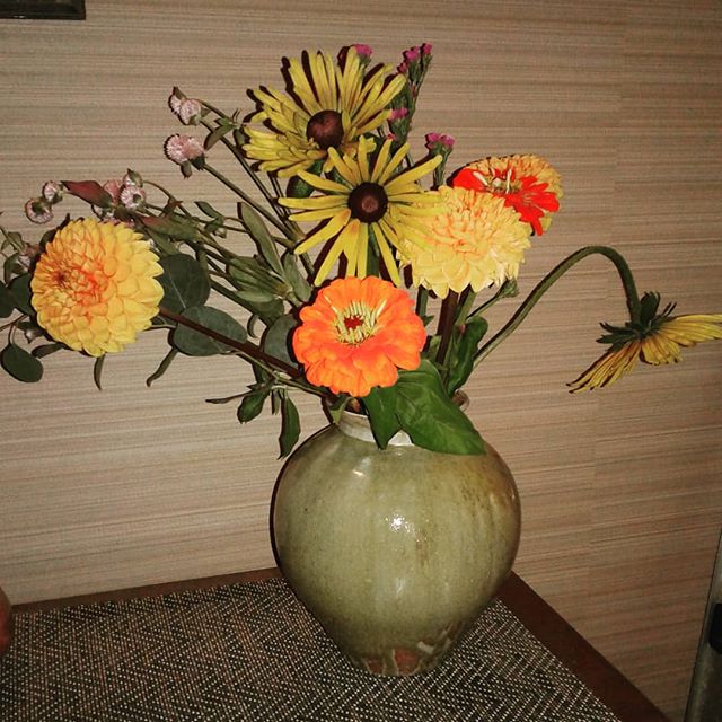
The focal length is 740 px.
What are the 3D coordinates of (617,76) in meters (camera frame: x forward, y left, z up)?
(0.98, -0.34, 0.38)

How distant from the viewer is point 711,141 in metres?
1.04

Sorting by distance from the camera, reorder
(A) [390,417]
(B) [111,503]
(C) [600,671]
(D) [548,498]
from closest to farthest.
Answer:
(A) [390,417], (C) [600,671], (B) [111,503], (D) [548,498]

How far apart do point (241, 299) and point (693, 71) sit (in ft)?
2.42

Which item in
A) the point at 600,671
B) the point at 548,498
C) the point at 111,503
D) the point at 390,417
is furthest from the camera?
the point at 548,498

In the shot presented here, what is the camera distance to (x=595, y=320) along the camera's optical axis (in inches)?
41.8

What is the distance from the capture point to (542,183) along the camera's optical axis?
2.17 feet

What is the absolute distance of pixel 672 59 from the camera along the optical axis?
3.26ft

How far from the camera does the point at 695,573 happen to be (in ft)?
4.20

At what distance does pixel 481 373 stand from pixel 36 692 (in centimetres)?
65

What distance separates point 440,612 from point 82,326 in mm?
389

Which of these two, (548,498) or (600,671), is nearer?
(600,671)

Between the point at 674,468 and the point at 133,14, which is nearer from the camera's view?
the point at 133,14

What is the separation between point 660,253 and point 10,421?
898 mm

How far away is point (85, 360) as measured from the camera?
2.89 feet

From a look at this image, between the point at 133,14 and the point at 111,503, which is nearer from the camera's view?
the point at 133,14

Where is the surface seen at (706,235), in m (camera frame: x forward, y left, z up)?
(1.08, -0.51, 0.18)

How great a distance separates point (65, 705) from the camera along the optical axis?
0.70m

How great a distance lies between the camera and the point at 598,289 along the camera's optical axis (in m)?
1.05

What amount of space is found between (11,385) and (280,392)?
336mm

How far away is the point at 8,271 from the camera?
70cm

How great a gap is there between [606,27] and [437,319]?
44 centimetres

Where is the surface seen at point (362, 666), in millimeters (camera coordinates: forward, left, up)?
(725, -2, -300)
